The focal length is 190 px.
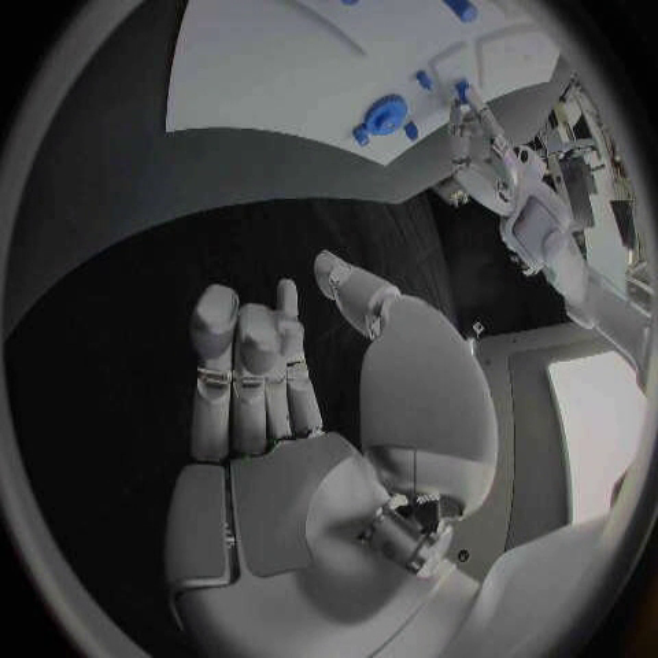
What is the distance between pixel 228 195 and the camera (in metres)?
0.227

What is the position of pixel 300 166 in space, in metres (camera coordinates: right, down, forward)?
(-0.036, -0.206, 0.250)

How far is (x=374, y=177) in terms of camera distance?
0.394 meters

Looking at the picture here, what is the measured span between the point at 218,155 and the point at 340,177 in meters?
0.260

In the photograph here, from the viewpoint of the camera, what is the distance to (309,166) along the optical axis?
25.9 centimetres

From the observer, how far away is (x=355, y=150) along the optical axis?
0.827ft

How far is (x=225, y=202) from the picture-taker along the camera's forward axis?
23.4cm

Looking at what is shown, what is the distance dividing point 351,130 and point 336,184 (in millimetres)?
162

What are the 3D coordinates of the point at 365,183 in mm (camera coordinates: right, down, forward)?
(107, -298, 410)

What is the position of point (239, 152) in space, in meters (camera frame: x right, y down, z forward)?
(-0.099, -0.164, 0.165)

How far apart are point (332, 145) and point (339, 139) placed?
18 millimetres

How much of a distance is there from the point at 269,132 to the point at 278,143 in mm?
26

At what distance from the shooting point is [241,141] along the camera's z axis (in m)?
0.152

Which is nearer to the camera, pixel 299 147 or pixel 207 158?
pixel 207 158

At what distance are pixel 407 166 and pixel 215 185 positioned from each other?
17.56 inches

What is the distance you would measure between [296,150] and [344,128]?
0.070m

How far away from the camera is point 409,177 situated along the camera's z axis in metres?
0.460

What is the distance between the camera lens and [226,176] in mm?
190

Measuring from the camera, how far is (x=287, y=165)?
23.3 cm
